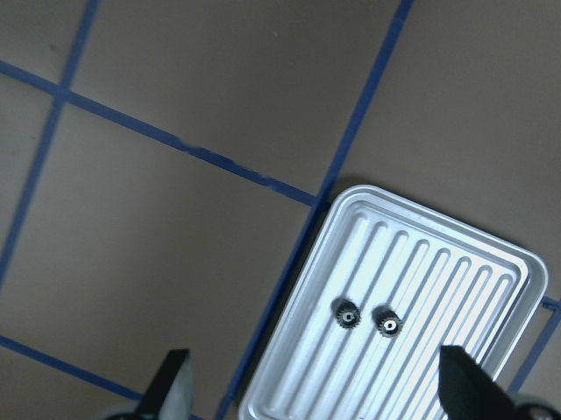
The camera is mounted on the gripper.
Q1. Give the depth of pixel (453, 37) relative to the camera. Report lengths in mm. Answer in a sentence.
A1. I'd estimate 335 mm.

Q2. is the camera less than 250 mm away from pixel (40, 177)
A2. no

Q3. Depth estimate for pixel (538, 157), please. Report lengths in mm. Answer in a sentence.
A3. The depth is 348 mm.

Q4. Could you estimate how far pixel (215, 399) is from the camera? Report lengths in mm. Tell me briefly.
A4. 394 mm or so.

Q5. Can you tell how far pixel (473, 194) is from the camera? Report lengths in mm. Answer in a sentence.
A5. I'd say 355 mm.

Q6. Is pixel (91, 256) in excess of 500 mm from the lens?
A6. no

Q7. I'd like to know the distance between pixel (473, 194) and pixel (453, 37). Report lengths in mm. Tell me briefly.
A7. Somewhere around 133 mm.

